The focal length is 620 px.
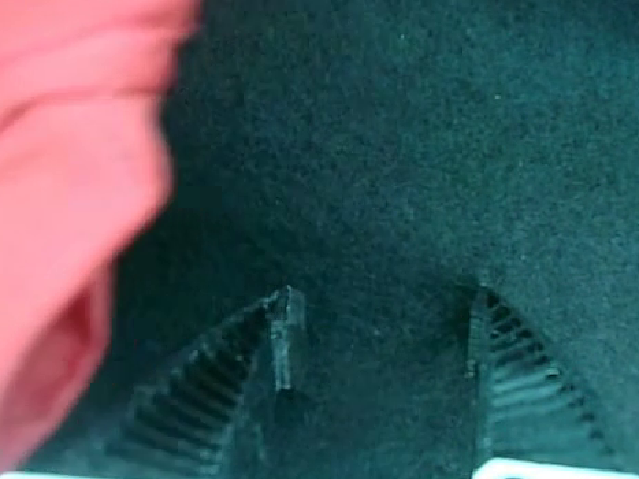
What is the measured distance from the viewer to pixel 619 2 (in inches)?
4.96

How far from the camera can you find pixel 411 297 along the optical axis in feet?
0.417

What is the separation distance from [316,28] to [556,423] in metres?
0.087

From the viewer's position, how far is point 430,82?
12.7 centimetres

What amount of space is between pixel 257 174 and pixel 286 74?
0.022 meters

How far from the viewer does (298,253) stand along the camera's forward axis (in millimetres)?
127

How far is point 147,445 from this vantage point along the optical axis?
91mm

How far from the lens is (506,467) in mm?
80

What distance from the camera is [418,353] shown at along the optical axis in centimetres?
12.7

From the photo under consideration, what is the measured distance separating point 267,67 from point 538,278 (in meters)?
0.071

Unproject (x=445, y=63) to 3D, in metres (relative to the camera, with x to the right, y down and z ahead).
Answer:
(0.026, -0.037, 0.127)

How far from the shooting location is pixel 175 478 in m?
0.087

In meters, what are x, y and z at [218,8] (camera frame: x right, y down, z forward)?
(-0.021, -0.048, 0.127)

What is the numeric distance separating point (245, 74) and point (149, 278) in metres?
0.046

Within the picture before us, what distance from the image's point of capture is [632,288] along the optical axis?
12.6 centimetres

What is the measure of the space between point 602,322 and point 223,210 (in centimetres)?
8.1

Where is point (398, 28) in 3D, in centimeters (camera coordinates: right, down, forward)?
(1.7, -4.4, 12.7)
